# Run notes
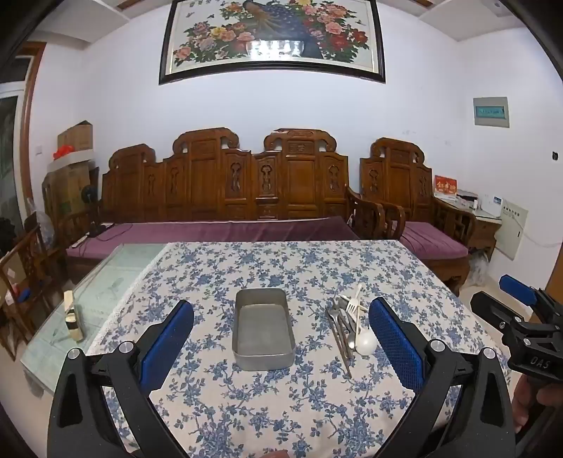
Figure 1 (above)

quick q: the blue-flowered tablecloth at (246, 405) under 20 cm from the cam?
no

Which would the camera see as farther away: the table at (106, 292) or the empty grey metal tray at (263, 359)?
the table

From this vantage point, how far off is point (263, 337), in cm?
45.2 cm

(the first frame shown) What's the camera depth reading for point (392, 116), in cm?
136.0 cm

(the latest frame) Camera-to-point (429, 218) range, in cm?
152.0 cm

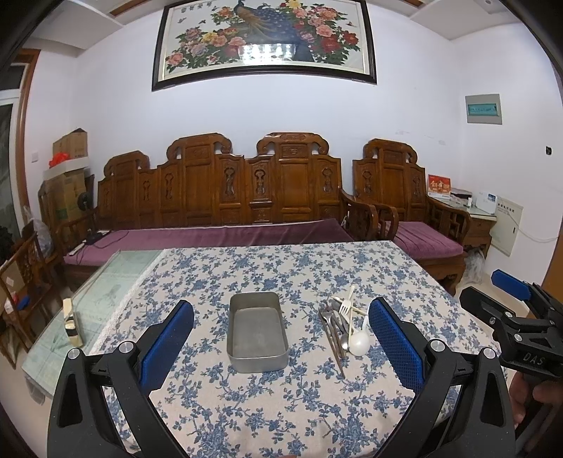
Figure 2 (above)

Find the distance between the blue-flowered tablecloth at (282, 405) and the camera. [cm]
30.7 cm

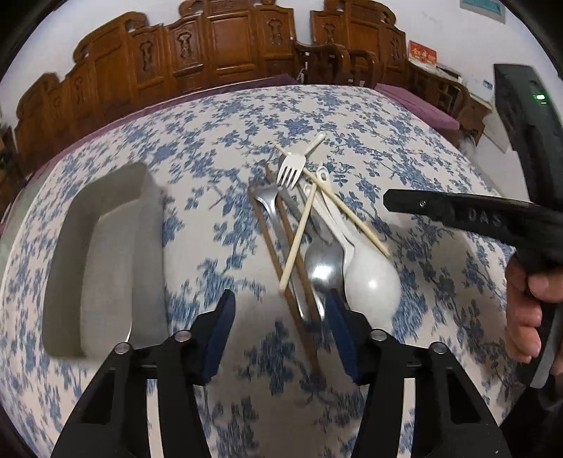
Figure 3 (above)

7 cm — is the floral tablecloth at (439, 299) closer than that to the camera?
no

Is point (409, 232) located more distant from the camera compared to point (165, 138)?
no

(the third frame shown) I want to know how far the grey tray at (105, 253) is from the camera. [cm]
18.8 cm

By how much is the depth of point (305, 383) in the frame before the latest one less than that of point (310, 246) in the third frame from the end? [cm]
53.4 cm

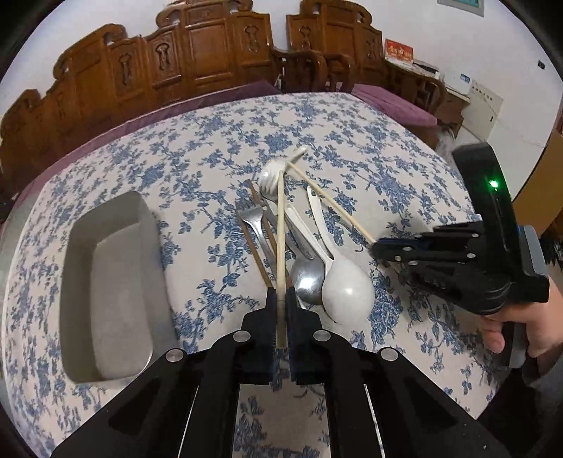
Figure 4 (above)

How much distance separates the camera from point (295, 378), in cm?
6.6 cm

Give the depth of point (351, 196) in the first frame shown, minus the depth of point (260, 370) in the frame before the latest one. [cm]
123.9 cm

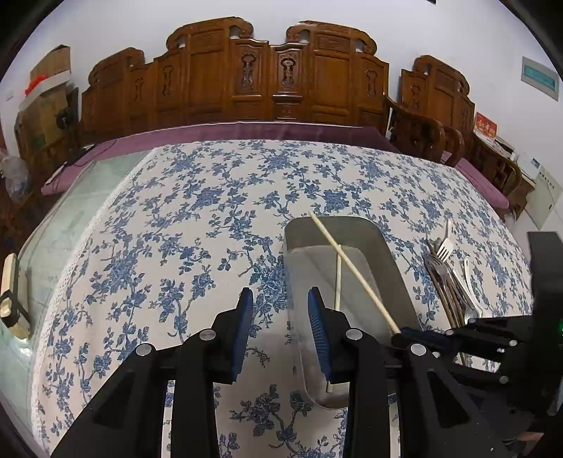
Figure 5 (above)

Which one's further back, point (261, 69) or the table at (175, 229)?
point (261, 69)

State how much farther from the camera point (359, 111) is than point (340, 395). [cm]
86.2 cm

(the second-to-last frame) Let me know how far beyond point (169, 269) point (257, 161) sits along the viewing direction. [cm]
11.0 cm

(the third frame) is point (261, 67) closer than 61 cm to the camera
no

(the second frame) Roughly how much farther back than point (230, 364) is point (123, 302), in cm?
14.2 cm

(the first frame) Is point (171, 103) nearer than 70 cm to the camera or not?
no

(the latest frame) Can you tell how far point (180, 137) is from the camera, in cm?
89.0 cm

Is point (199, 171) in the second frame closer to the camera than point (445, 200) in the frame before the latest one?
no

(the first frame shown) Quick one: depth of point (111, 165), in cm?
139.3 cm

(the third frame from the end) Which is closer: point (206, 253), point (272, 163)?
point (206, 253)

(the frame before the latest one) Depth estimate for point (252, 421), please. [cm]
13.2 cm

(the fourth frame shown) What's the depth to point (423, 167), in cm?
34.1 cm

